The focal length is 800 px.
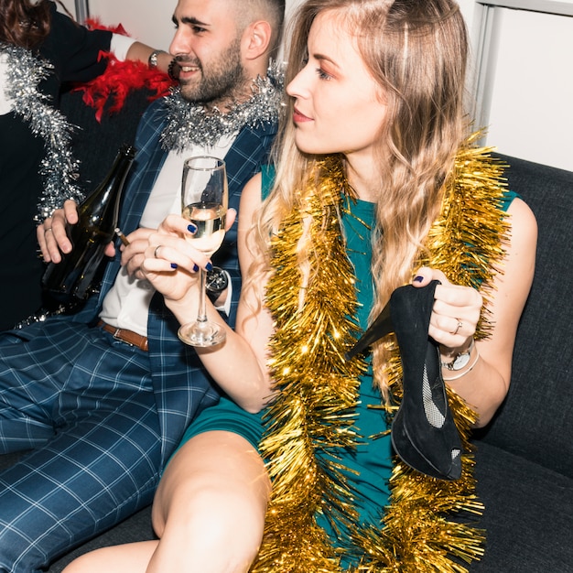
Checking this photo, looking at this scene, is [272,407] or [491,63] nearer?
[272,407]

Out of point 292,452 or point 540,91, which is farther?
point 540,91

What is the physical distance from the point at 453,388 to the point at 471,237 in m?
0.26

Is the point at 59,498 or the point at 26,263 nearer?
the point at 59,498

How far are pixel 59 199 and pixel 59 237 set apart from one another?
300 mm

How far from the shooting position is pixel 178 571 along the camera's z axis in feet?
3.68

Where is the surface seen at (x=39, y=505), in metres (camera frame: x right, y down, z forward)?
(-0.43, 0.39, 1.41)

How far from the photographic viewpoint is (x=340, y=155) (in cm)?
148

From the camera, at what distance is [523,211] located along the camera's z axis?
4.62 ft

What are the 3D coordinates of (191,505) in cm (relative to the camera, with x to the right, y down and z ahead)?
(-14, 32, 117)

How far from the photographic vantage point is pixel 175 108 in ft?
6.17

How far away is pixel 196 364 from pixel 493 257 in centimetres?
63

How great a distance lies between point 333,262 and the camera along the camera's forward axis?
1426 millimetres

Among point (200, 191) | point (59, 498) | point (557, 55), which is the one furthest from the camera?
point (557, 55)

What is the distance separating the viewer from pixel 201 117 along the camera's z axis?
1.85 m

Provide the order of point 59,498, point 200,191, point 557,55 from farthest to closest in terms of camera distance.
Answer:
point 557,55, point 59,498, point 200,191

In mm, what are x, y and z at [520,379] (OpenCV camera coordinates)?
(473, 188, 1619)

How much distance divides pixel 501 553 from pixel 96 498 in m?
0.73

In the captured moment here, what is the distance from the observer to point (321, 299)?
1.40 m

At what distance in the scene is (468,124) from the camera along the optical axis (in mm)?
1449

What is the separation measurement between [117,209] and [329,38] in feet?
2.62

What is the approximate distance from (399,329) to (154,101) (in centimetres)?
114

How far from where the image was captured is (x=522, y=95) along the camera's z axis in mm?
1850
